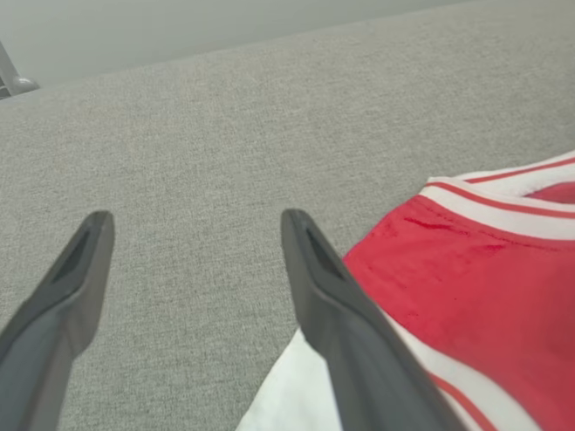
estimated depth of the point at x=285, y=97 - 0.323 metres
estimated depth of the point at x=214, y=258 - 0.233 metres
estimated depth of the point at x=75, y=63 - 0.587 metres
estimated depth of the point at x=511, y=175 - 0.256 metres
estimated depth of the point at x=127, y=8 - 0.546 metres
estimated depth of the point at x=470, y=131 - 0.293 metres
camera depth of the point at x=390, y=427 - 0.064 metres
